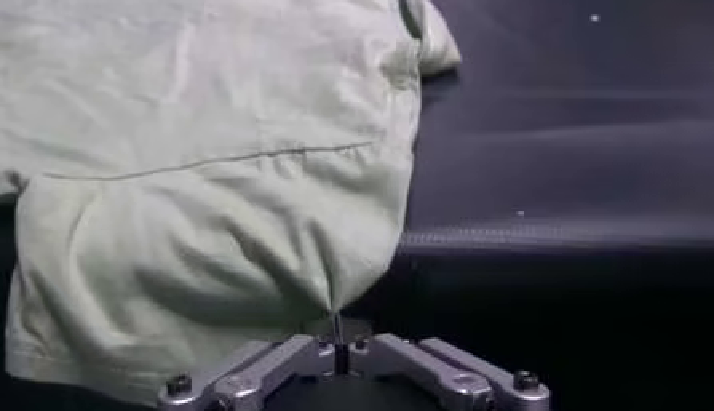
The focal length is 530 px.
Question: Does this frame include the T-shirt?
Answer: Yes.

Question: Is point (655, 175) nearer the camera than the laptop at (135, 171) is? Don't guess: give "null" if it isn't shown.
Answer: null

